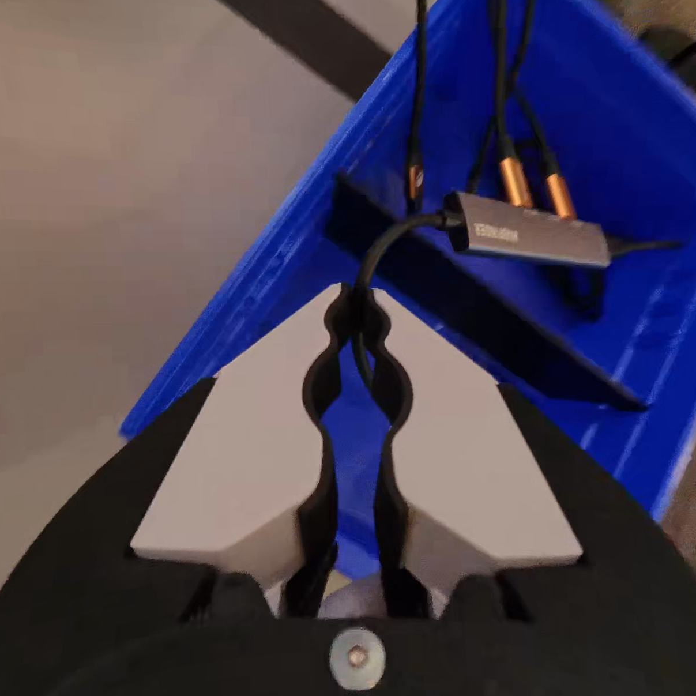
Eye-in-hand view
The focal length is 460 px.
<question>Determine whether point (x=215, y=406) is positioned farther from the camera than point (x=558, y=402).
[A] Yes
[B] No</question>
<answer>[B]</answer>
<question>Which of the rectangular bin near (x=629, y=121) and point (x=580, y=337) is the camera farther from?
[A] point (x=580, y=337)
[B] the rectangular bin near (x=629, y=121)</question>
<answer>[A]</answer>
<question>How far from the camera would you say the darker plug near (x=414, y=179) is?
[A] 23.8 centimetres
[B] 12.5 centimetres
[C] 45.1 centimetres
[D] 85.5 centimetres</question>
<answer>[A]</answer>
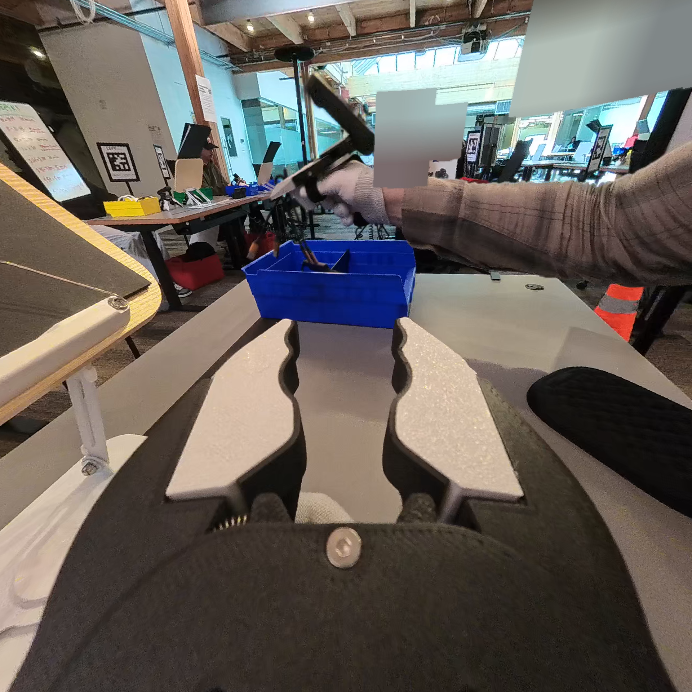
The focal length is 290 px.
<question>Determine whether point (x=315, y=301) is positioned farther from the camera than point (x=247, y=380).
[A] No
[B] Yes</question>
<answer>[B]</answer>
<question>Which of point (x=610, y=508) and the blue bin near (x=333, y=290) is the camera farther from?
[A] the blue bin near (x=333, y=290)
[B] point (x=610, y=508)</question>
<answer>[A]</answer>
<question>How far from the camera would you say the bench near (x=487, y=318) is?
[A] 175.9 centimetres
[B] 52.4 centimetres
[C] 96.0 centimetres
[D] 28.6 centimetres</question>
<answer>[B]</answer>
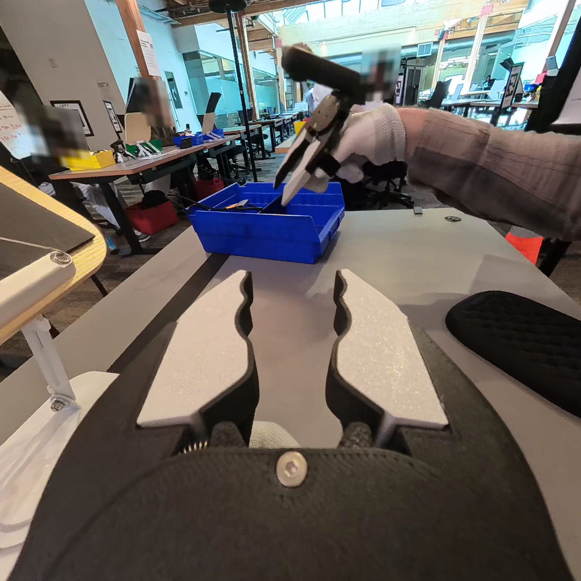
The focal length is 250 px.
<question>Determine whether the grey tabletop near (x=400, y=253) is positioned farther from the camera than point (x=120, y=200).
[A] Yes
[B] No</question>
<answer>[B]</answer>
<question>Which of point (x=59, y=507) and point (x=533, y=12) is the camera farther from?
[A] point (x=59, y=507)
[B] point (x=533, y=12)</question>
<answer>[B]</answer>
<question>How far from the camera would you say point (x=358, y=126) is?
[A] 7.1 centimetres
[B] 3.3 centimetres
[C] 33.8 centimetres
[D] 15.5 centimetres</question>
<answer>[C]</answer>
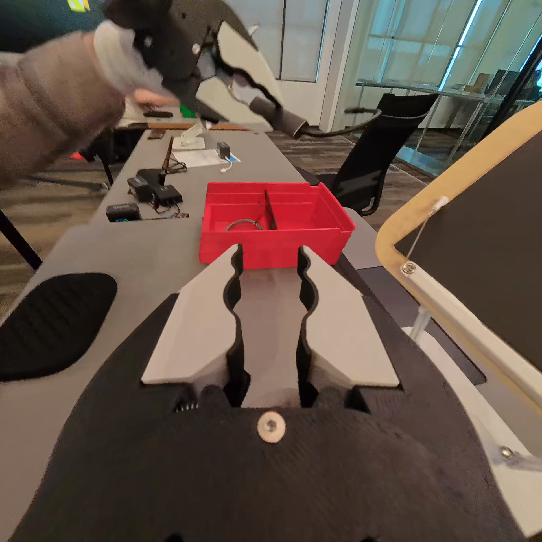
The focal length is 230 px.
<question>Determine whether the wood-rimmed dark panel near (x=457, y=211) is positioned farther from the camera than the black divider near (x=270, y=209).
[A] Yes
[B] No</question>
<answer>[B]</answer>
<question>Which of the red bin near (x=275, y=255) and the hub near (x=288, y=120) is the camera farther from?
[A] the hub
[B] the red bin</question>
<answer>[B]</answer>
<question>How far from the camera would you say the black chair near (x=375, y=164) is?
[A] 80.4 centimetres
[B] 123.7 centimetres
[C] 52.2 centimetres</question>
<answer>[B]</answer>
